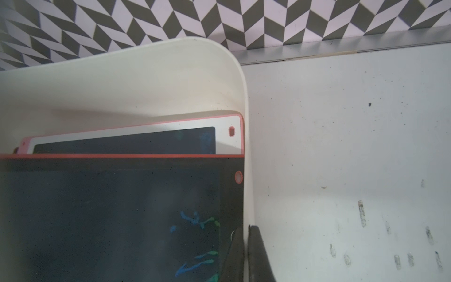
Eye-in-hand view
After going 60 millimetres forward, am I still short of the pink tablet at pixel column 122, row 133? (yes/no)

yes

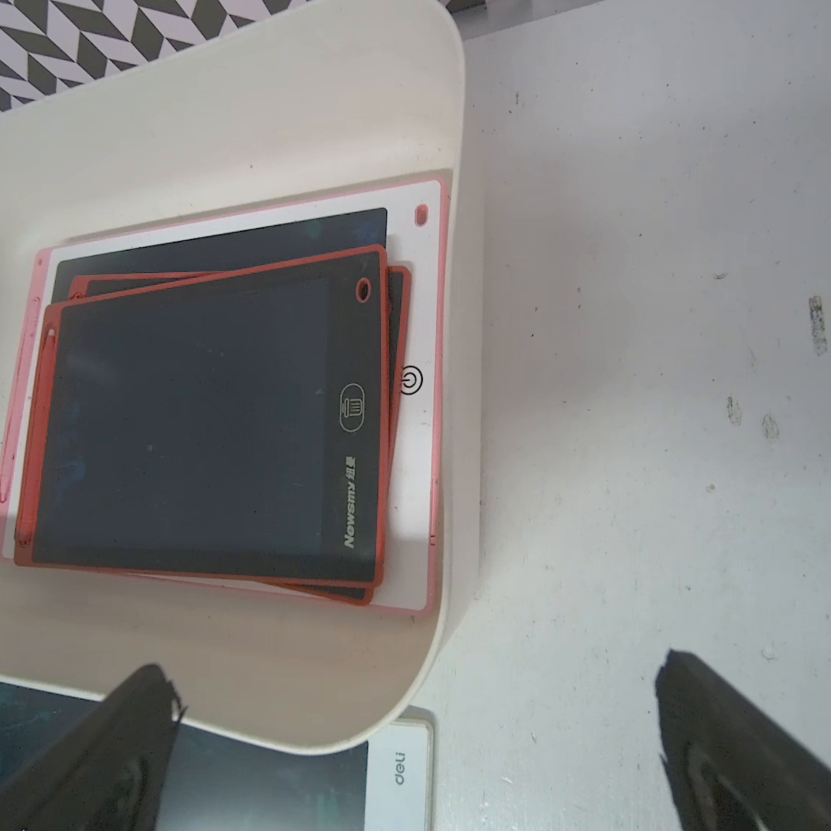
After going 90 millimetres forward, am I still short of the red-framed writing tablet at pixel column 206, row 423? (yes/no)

yes

